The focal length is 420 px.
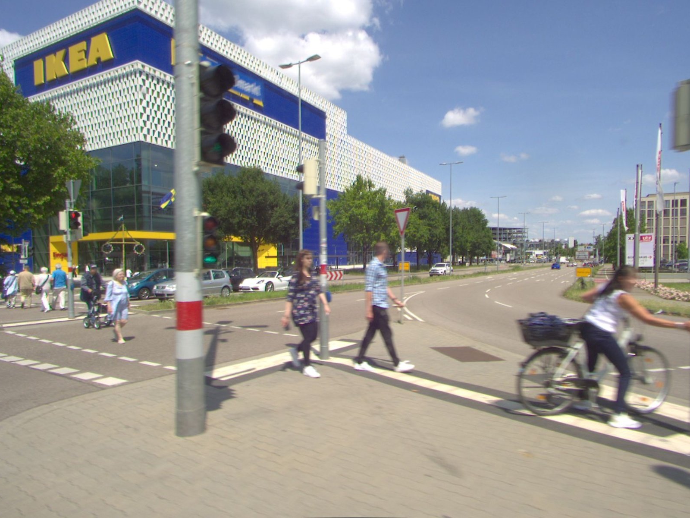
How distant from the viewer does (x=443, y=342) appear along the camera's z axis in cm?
870

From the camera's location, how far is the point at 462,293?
2753 cm

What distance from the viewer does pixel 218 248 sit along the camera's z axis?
3828 millimetres

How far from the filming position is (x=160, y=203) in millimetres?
44429

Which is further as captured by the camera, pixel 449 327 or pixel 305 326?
pixel 449 327

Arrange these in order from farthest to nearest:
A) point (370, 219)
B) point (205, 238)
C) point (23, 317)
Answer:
point (370, 219), point (23, 317), point (205, 238)

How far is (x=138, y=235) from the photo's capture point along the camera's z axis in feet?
162

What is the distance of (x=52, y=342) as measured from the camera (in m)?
8.79

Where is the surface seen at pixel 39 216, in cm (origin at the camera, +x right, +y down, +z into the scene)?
(-2278, -308, 3220)

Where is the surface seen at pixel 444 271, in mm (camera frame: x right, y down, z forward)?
(12356, 1511, 52159)

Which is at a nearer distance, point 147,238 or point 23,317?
point 23,317

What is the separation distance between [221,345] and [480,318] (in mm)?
8719

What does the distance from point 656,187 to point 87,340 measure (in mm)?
31689

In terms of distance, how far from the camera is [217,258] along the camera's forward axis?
376 centimetres

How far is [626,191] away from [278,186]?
44756mm

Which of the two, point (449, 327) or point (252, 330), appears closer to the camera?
point (252, 330)

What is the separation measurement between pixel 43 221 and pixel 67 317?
1099 inches

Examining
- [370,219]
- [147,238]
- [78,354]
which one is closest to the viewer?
[78,354]

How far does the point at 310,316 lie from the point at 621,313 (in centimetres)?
372

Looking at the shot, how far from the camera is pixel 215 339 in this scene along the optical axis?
9.10 m

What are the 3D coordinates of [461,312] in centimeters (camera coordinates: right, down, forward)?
(430, 189, 1544)

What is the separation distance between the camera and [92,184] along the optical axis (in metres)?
36.5

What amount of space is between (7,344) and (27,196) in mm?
30725
